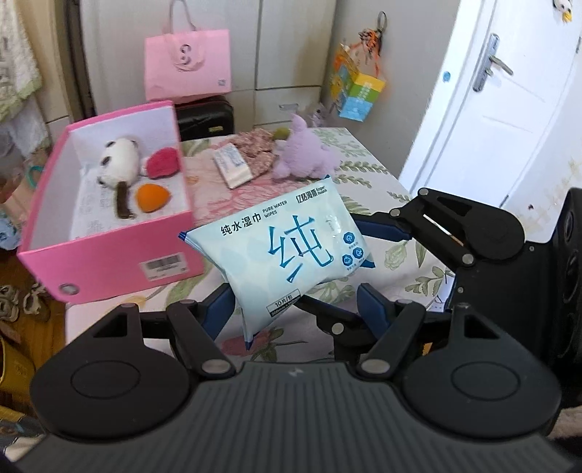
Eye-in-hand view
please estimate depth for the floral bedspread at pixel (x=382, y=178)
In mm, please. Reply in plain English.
Relative to the camera, the floral bedspread at pixel (x=382, y=178) sits at a depth of 506 millimeters.
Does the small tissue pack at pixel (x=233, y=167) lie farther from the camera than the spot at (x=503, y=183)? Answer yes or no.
no
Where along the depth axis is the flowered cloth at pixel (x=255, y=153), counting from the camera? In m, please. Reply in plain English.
The depth of the flowered cloth at pixel (x=255, y=153) is 0.451 meters.
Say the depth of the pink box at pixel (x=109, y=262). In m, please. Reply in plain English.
Looking through the camera, the pink box at pixel (x=109, y=262) is about 0.231 meters away.
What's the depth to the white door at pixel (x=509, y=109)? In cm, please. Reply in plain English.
The distance between the lens and the white door at pixel (x=509, y=109) is 75.0 centimeters.
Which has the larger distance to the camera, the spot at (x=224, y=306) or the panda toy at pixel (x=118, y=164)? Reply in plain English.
Between the spot at (x=224, y=306) and the panda toy at pixel (x=118, y=164), the object deeper in the scene is the panda toy at pixel (x=118, y=164).
